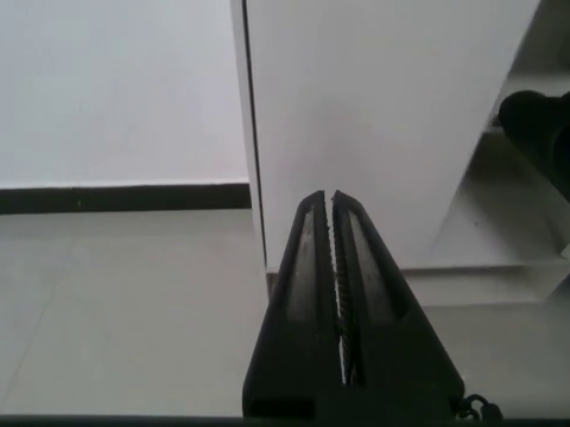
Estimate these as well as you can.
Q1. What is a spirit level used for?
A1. A spirit level is used to check whether a surface is perfectly horizontal or vertical.

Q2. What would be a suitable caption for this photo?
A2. A black gripper points toward a pale floor beside a white cabinet or shelf unit.

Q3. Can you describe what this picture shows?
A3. The picture shows a dark gripper in the foreground, with a white panel and shelving behind it, a pale floor, and a white wall with a dark baseboard on the left.

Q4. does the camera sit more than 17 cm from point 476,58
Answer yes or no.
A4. Yes.

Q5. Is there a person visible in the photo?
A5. No, there is no person visible in the photo.

